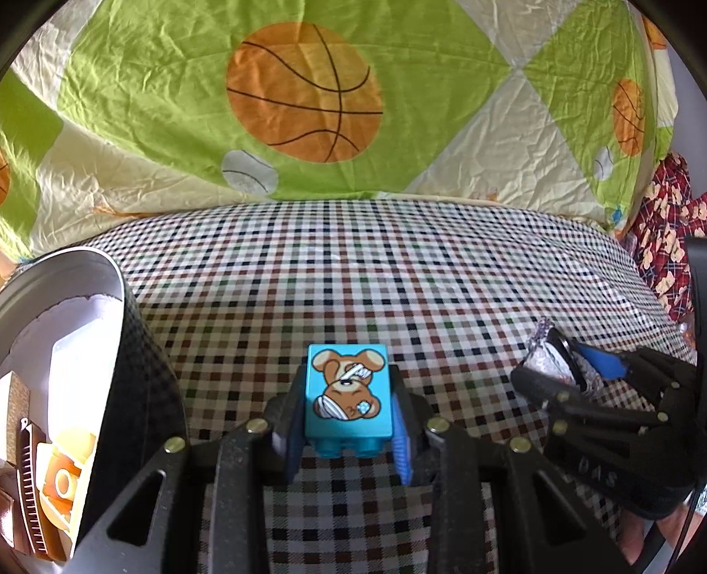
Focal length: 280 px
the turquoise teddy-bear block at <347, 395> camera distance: 0.09 metres.
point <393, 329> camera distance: 0.18 metres.
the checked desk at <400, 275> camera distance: 0.22 metres.
